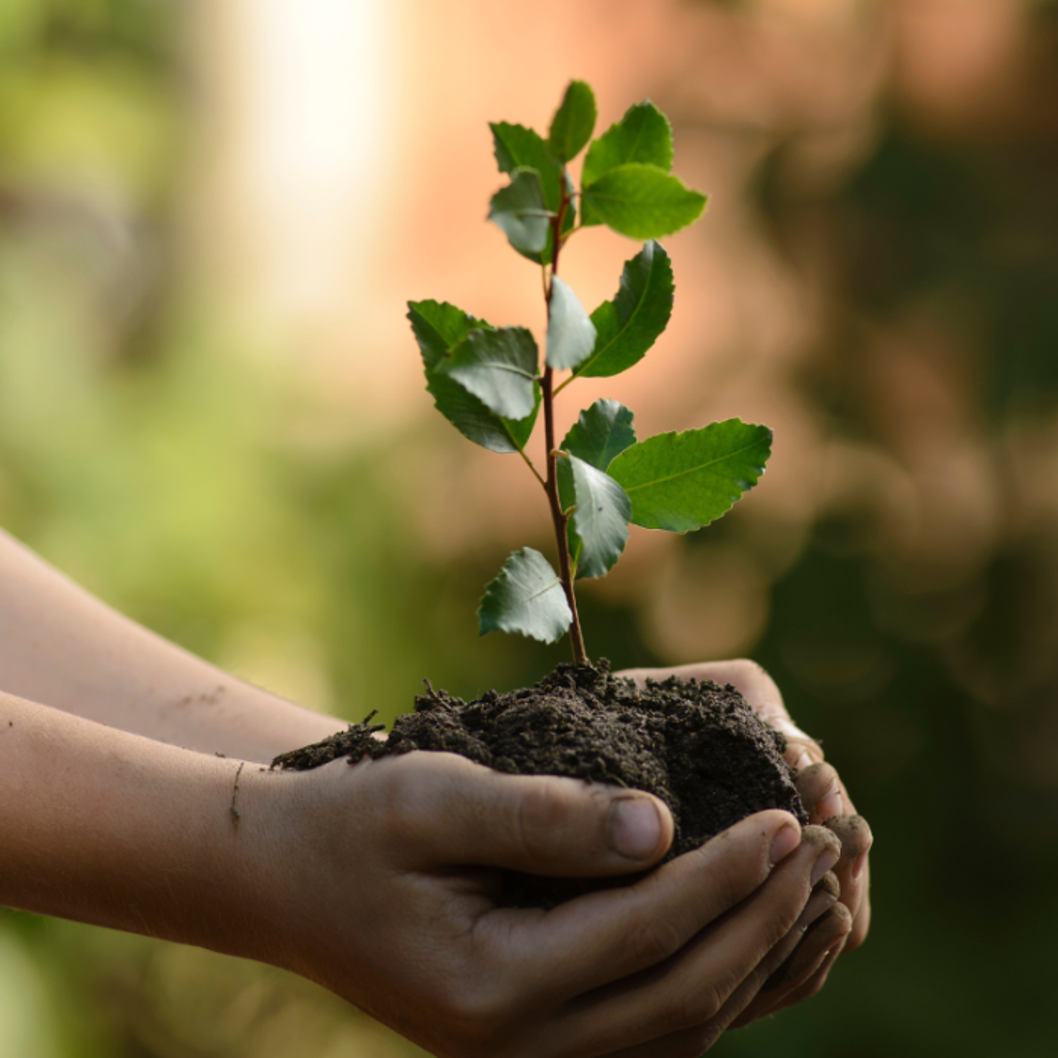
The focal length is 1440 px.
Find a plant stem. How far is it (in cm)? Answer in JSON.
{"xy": [553, 457], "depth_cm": 37.8}
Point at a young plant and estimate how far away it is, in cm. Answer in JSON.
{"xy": [581, 348], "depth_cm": 35.3}
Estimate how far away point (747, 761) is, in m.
0.372
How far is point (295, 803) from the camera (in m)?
0.361
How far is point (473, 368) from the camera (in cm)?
34.7
